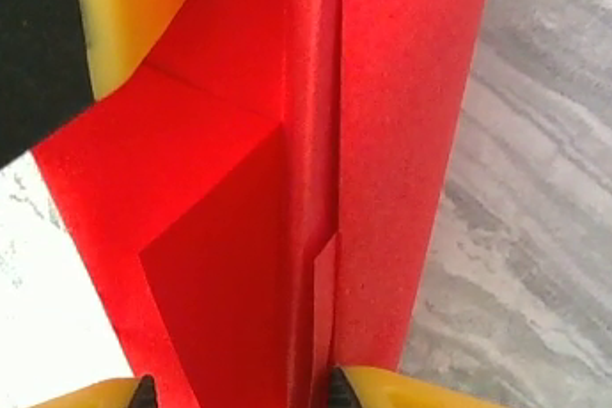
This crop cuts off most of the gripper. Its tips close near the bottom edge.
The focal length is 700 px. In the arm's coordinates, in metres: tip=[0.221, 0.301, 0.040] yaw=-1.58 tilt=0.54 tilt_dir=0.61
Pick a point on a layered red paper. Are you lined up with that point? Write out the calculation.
Layered red paper: at (245, 196)
Going straight down, the gripper lands at: (274, 367)
Gap right in the picture ≈ -0.003 m
Gap up in the picture ≈ 0.027 m
Picture right, in the arm's axes = (cos(yaw), sin(yaw)) = (cos(-1.58), sin(-1.58)) = (-0.009, -1.000)
Picture up, in the arm's axes = (-sin(yaw), cos(yaw)) = (1.000, -0.009)
Move = gap right × picture right + gap up × picture up = -0.003 × (-0.009, -1.000) + 0.027 × (1.000, -0.009) = (0.027, 0.003) m
Target = tip + move = (0.221, 0.301) + (0.027, 0.003) = (0.248, 0.304) m
Length of the move = √(0.027² + 0.003²) = 0.027 m
Lined up (within 0.02 m)? 0.027 ≥ 0.02, so no
